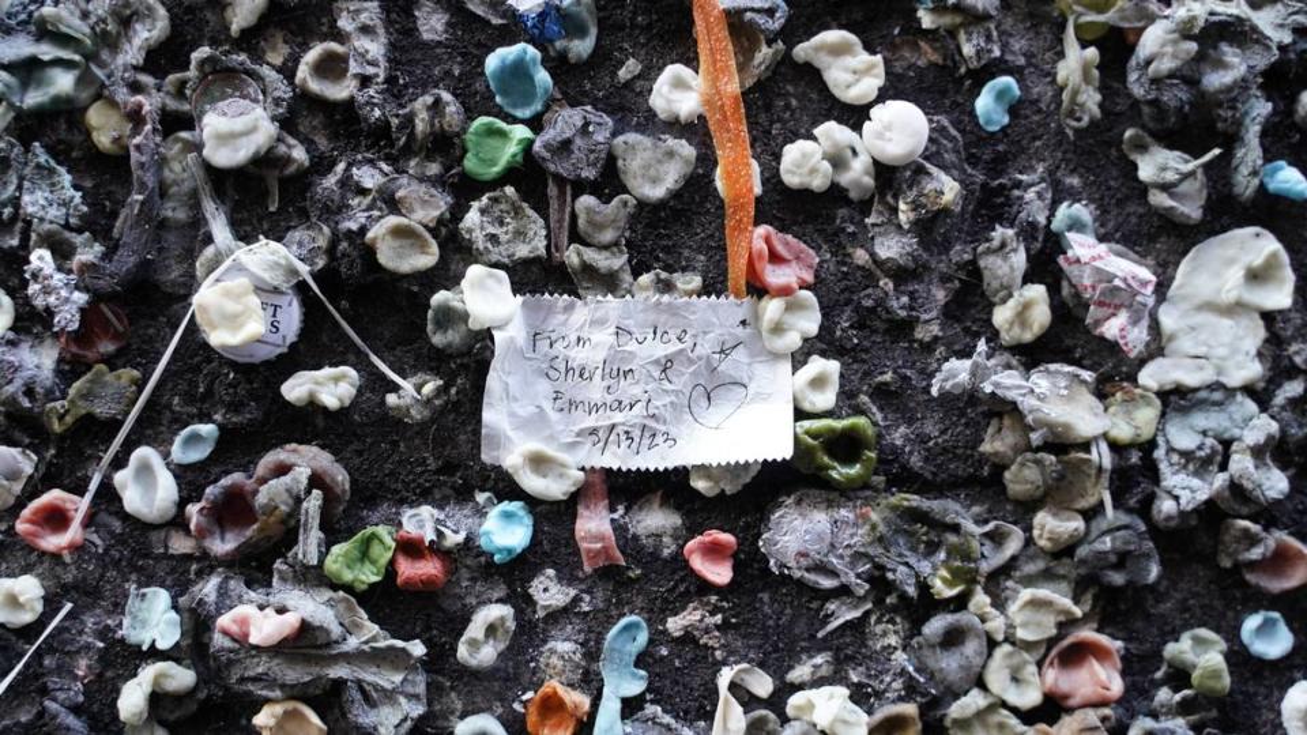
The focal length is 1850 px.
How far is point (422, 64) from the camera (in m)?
0.55
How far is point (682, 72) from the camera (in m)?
0.55
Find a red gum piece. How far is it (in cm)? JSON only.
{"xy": [595, 524], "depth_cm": 54.3}
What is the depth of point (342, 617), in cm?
53.0
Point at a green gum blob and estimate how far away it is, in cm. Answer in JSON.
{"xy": [94, 398], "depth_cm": 53.4}
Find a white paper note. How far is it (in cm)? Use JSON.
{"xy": [636, 384], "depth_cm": 54.8}
